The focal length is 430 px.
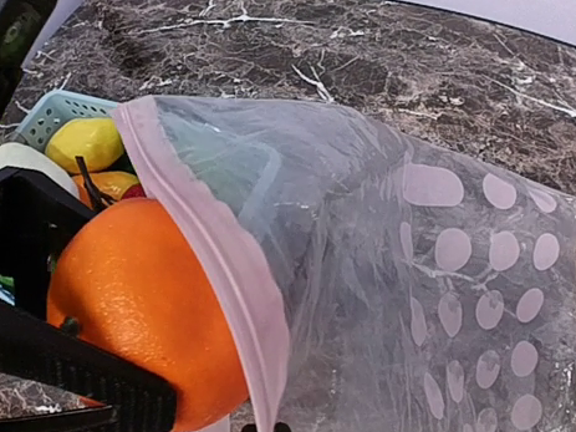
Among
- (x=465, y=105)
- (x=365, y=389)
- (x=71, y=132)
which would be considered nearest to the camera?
(x=365, y=389)

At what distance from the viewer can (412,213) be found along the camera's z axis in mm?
343

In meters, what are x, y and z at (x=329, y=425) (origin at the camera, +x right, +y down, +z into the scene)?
(0.030, 0.145, 0.272)

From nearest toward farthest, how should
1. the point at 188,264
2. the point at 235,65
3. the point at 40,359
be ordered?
1. the point at 40,359
2. the point at 188,264
3. the point at 235,65

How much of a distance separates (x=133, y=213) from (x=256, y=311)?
4.7 centimetres

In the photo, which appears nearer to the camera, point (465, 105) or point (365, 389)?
point (365, 389)

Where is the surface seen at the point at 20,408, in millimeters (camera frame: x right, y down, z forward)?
(-256, 186, 325)

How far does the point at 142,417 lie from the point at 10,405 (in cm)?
35.8

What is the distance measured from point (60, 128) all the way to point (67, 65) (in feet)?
0.785

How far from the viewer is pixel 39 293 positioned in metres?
0.155

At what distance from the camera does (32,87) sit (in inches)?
21.79

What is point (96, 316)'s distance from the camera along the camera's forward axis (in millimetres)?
99

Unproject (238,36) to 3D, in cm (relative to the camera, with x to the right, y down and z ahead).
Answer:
(-6.4, -23.8, 52.9)

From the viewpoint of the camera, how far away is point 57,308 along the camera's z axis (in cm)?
10.6

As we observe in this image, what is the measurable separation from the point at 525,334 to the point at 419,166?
0.172 meters

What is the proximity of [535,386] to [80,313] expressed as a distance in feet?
1.093

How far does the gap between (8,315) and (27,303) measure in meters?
0.091

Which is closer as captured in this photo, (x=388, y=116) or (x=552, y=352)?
(x=552, y=352)

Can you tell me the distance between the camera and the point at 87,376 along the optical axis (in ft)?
0.280

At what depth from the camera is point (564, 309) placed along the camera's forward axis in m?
0.311

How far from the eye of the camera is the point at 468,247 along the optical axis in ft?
1.089

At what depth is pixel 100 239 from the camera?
0.106 m

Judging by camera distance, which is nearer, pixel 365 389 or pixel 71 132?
pixel 365 389
